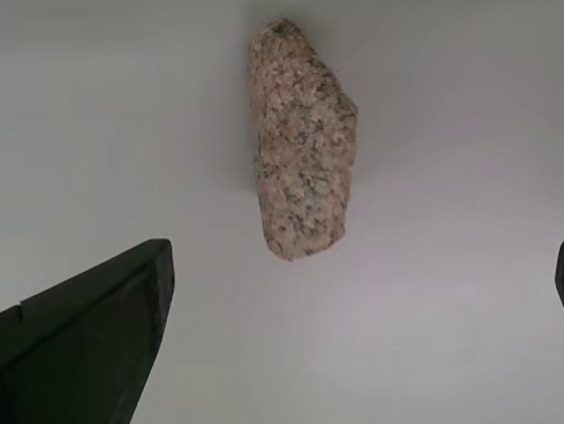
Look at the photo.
Estimate, in the real 3D scene, the distance from point (x=14, y=225) to point (x=245, y=198). Round it. 8 centimetres
Estimate, in the real 3D scene, the distance from point (x=360, y=127) to point (x=533, y=203). Round it. 6 centimetres
Estimate, in the real 3D scene, the distance from point (x=41, y=343) to point (x=269, y=113). Round it. 10 centimetres
Depth comparison between point (x=269, y=113) and point (x=41, y=343): which is farther? point (x=269, y=113)
